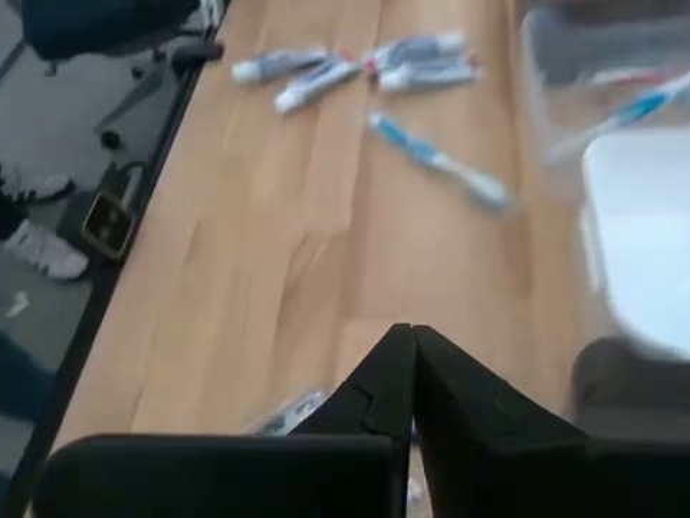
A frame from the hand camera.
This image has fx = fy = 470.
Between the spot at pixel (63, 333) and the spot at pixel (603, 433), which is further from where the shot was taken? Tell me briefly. That would be the spot at pixel (63, 333).
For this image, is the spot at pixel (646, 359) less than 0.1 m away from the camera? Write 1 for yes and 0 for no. 0
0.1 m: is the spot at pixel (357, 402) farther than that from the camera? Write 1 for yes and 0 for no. 0
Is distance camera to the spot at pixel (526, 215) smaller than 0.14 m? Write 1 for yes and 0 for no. 0
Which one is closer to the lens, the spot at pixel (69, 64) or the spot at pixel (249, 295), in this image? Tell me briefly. The spot at pixel (249, 295) is nearer the lens.
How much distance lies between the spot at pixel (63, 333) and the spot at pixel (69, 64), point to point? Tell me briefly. 1.322 m
